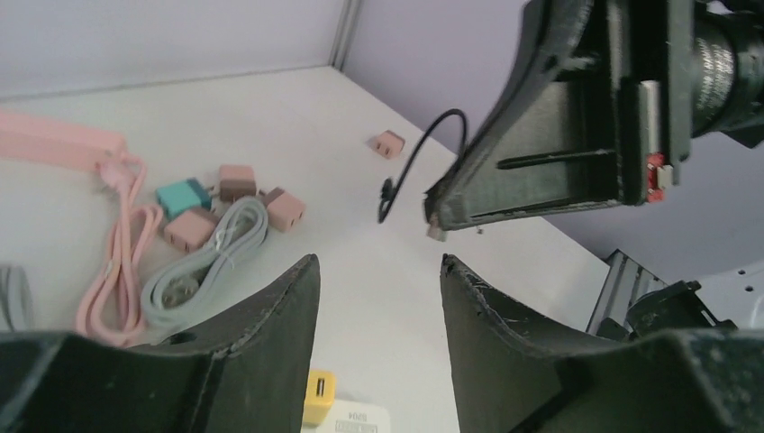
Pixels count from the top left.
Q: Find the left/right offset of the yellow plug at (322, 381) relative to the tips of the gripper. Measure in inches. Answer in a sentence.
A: The side-to-side move that centers the gripper on the yellow plug at (322, 381) is 1.7 inches left.
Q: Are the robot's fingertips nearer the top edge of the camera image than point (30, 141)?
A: No.
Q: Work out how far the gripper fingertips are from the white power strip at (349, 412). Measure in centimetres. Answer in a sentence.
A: From the fingertips, the distance to the white power strip at (349, 412) comes to 21.4 centimetres.
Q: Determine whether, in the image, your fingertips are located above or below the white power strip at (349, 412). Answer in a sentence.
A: The fingertips appear above the white power strip at (349, 412) in the image.
